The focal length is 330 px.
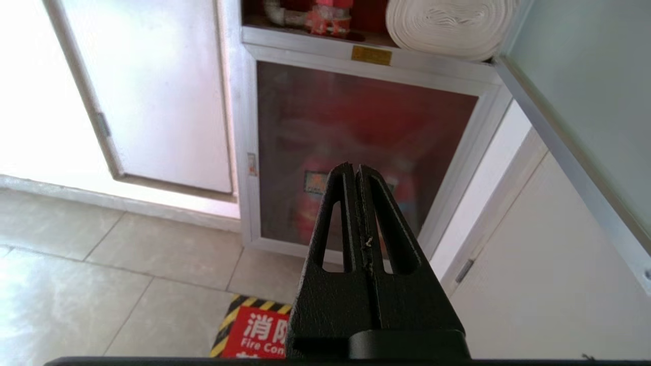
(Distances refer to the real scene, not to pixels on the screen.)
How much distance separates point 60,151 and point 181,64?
2.485 ft

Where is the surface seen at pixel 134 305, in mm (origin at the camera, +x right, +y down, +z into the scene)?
(-722, 445, 1209)

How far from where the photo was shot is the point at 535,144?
66.4cm

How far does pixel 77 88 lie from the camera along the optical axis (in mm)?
1159

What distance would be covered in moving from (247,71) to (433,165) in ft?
1.83

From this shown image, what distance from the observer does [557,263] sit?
1.879 ft

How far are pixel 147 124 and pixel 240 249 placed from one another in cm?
63.4

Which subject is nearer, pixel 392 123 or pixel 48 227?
pixel 392 123

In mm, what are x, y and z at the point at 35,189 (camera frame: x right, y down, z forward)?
(-1392, 20, 1543)

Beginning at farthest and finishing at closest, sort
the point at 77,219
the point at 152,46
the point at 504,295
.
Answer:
the point at 77,219 > the point at 152,46 > the point at 504,295

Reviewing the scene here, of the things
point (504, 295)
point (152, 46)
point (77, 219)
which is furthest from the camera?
point (77, 219)

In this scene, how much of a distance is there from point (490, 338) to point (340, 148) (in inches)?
23.38

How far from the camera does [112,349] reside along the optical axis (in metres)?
1.09

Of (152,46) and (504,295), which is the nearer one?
(504,295)

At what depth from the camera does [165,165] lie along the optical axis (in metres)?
1.38

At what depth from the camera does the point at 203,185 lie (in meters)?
1.42

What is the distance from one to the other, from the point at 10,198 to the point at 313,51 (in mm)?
1679

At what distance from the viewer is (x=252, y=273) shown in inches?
53.80

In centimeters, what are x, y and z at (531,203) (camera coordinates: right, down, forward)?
(41.6, 3.7, 67.2)

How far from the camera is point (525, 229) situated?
67.9 cm

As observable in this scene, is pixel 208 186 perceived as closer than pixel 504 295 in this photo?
No

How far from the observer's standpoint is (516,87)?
632 millimetres

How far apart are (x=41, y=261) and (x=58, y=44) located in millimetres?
846
